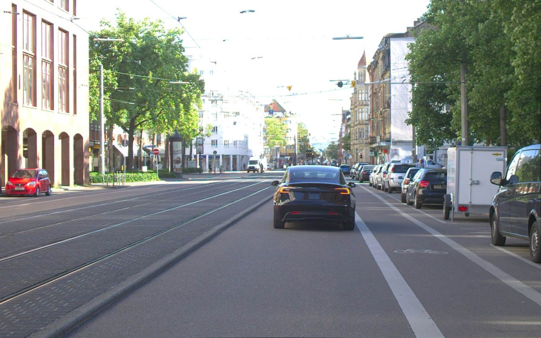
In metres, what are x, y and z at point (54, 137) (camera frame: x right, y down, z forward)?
(-14.55, -1.91, 65.45)

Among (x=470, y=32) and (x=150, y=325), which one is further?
(x=470, y=32)

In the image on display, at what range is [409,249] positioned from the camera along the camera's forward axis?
1789cm

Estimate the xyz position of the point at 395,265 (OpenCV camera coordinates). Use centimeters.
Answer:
(197, 154, 1500)

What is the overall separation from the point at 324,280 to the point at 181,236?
7125mm

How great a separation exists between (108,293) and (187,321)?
1.60 metres

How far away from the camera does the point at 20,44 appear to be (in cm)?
5281

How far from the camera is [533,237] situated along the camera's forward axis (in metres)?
15.6

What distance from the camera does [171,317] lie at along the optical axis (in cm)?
957

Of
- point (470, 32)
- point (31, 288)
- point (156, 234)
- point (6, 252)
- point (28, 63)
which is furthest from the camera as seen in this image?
point (28, 63)

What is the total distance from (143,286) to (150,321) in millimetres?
2222

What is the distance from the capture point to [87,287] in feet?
36.8

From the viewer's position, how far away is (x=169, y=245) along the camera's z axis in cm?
1702

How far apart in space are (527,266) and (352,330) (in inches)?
270

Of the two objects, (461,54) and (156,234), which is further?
(461,54)

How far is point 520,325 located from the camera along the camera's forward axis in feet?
31.0

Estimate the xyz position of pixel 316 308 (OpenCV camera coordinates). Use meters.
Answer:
(0.51, 1.51, 10.30)

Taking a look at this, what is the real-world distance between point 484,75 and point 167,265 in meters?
32.1

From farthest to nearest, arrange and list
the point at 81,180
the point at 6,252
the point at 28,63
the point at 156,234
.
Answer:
the point at 81,180
the point at 28,63
the point at 156,234
the point at 6,252

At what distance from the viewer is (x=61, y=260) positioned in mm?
14628

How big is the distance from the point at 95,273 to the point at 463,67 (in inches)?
1552

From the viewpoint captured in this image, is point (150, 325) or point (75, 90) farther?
point (75, 90)

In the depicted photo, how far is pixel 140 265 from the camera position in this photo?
1357 centimetres
